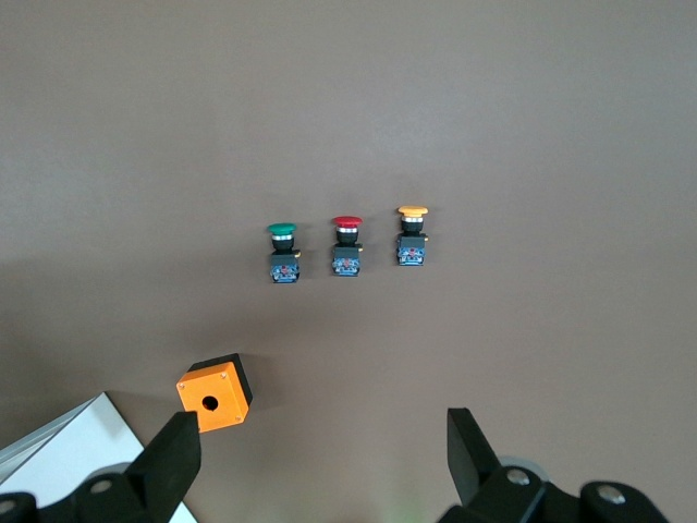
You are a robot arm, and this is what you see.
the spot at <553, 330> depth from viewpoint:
0.622 metres
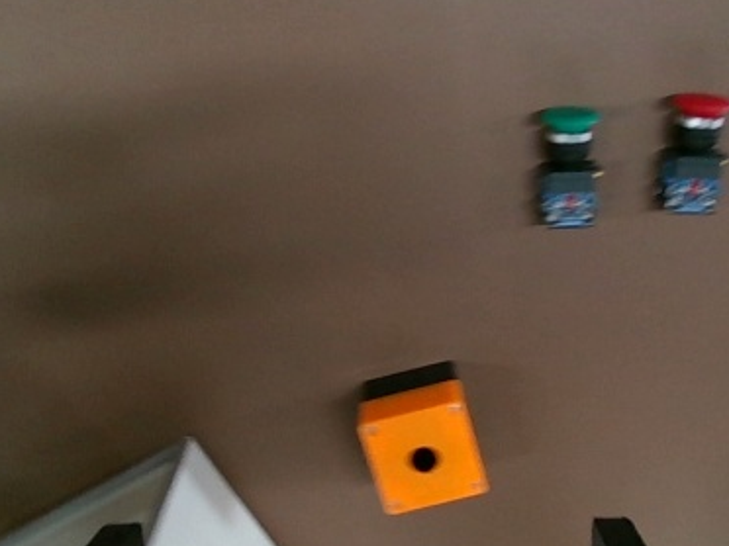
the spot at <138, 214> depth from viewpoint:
0.544 metres
